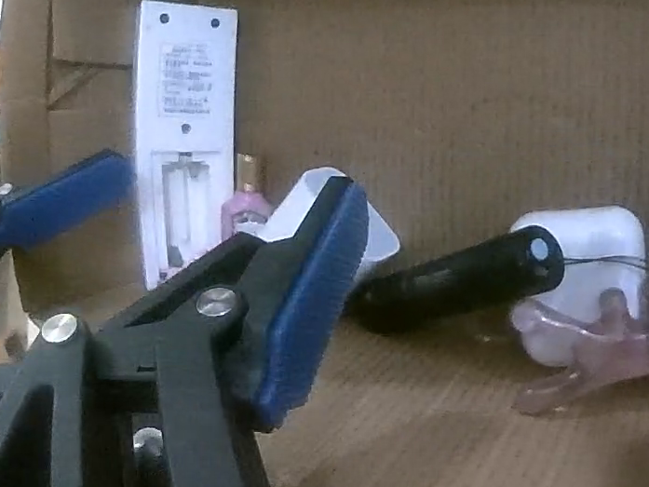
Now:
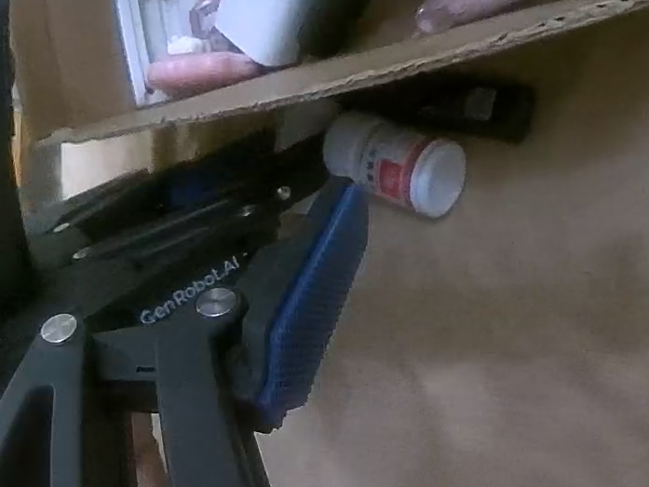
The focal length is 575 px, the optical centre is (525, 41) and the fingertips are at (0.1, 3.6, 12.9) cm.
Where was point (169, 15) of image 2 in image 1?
[195, 196]
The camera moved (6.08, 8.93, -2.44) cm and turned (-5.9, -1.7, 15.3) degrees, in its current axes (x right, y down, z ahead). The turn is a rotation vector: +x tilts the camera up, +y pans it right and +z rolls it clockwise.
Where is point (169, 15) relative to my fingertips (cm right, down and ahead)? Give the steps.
Match in image 1: (195, 196)
Lens distortion: too large to triangulate
Estimated depth ≈ 23.7 cm
Right of the camera ≈ -17.1 cm
Down from the camera ≈ -1.3 cm
From the fingertips = (right, down, depth) - fingertips = (-17.1, -1.3, 23.7) - (0.1, 3.6, 12.9) = (-17.2, -4.9, 10.8) cm
Between the fingers? no
